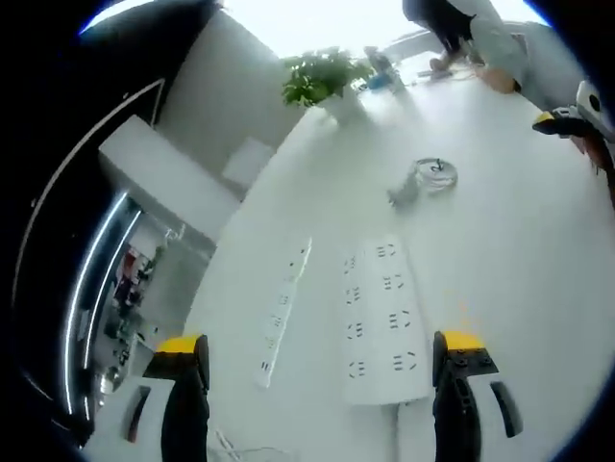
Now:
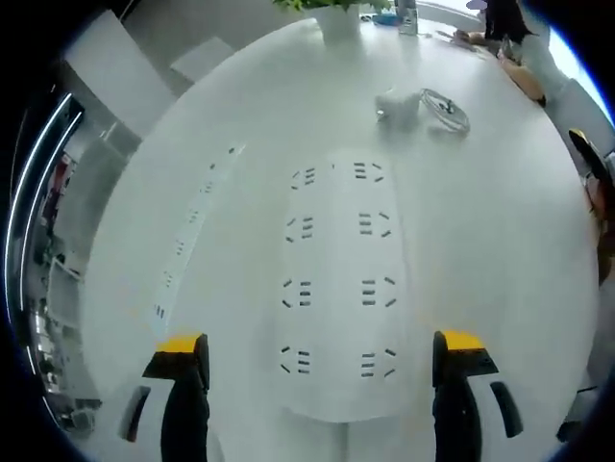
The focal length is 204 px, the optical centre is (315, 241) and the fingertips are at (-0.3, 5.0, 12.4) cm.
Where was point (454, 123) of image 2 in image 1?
[443, 181]
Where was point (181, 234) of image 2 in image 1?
[275, 312]
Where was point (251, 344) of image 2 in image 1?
[330, 372]
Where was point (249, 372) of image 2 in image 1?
[329, 392]
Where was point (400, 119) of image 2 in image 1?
[405, 196]
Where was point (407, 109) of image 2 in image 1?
[407, 187]
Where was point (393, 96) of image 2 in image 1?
[397, 185]
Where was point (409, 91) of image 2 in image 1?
[406, 173]
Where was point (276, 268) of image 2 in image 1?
[343, 321]
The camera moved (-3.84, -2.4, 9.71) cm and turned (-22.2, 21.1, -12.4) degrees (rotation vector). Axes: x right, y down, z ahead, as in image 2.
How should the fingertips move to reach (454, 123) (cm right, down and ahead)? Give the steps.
Match in image 1: (443, 181)
Lens distortion: too large to triangulate
Depth by eye ≈ 17.7 cm
Right of the camera ≈ 17.2 cm
Down from the camera ≈ -14.5 cm
Offset = (right, down, depth) - fingertips = (17.2, -14.5, 17.7) - (-0.3, 5.0, 12.4) = (17.5, -19.5, 5.3) cm
Is that point where the fingertips would close? no
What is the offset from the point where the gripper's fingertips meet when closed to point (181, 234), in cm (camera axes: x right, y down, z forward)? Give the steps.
Match in image 1: (275, 312)
Lens distortion: too large to triangulate
Depth by eye ≈ 19.4 cm
Right of the camera ≈ -15.2 cm
Down from the camera ≈ -0.8 cm
Offset = (right, down, depth) - fingertips = (-15.2, -0.8, 19.4) - (-0.3, 5.0, 12.4) = (-14.9, -5.8, 7.0) cm
Is that point where the fingertips would close? no
